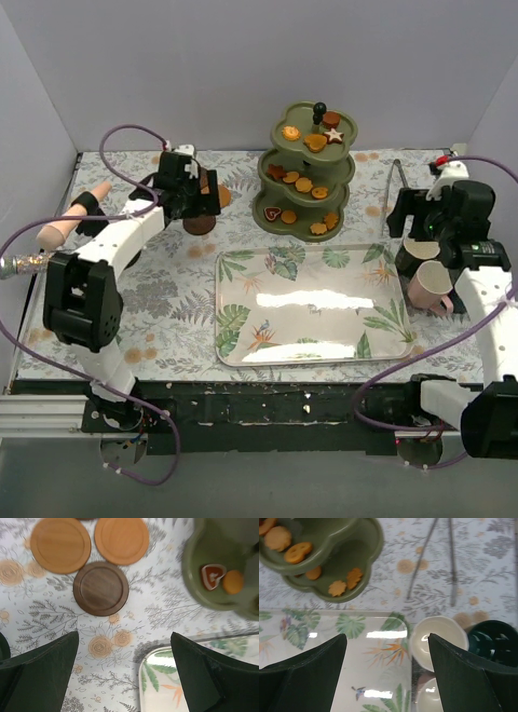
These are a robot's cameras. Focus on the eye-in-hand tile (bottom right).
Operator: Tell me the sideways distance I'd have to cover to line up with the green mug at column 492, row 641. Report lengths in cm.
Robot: Right by 21 cm.
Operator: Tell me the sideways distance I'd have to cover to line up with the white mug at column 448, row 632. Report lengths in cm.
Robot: Right by 9 cm.
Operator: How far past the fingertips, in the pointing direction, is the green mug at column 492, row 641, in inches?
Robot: 3 in.
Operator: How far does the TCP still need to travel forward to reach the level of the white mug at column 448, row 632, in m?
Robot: 0.06 m.
